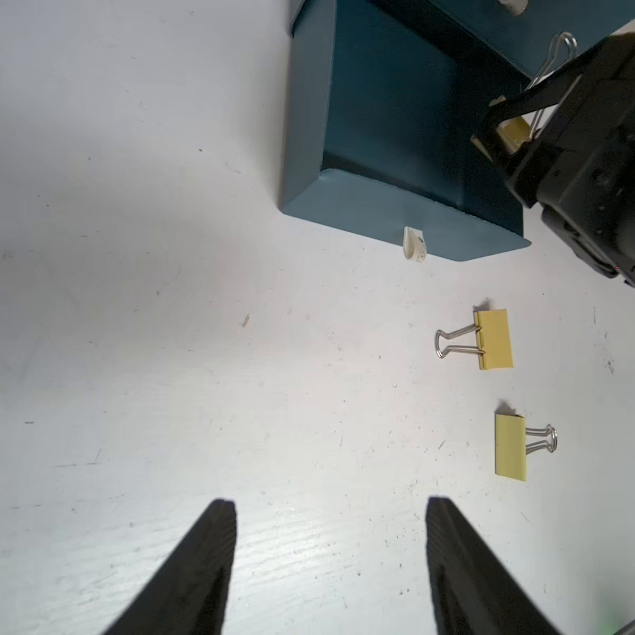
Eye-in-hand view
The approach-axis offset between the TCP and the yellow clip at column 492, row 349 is 8.4 inches.
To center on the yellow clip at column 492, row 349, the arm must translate right.
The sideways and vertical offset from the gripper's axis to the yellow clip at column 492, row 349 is 5.8 inches to the right and 3.5 inches down.
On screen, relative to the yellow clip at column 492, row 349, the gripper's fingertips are lower.
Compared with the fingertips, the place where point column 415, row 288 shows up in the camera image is higher.
